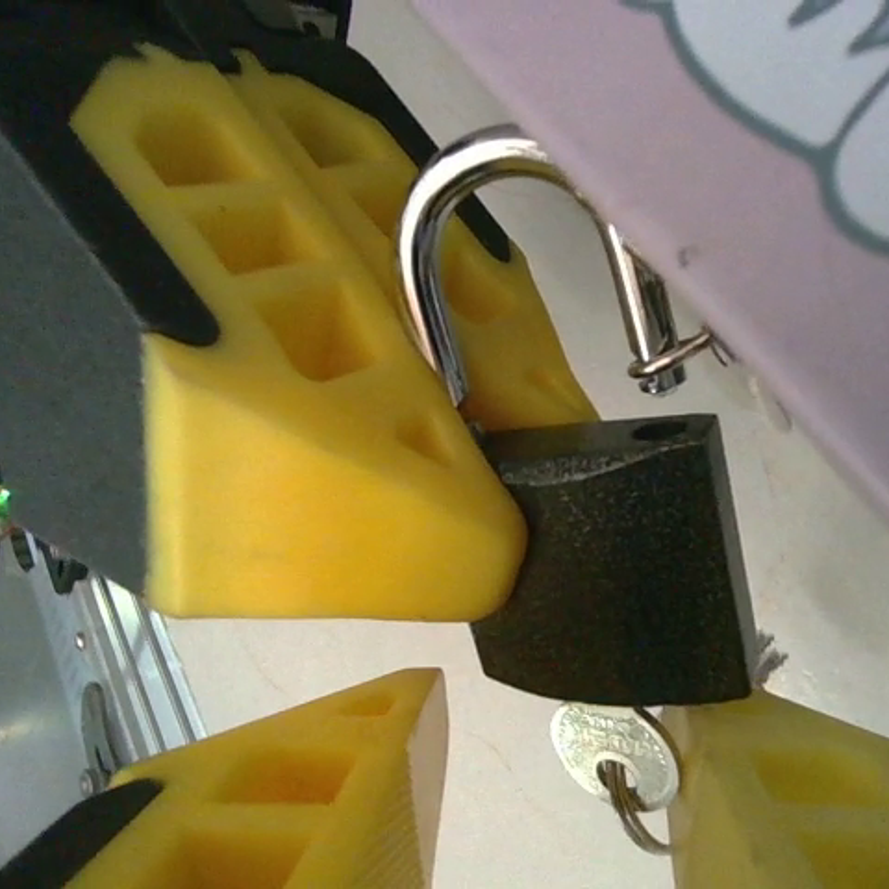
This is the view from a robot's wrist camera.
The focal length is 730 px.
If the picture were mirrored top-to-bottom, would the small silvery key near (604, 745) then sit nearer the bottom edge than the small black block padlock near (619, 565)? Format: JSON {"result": "no"}
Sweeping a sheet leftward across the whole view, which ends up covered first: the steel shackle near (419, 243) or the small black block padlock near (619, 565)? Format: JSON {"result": "the small black block padlock"}
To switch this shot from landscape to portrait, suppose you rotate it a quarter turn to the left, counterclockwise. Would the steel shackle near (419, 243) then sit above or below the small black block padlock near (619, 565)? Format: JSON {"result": "below"}
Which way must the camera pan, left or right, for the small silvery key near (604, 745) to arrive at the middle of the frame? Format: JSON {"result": "right"}
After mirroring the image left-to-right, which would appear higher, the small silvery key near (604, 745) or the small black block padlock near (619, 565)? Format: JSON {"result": "the small black block padlock"}
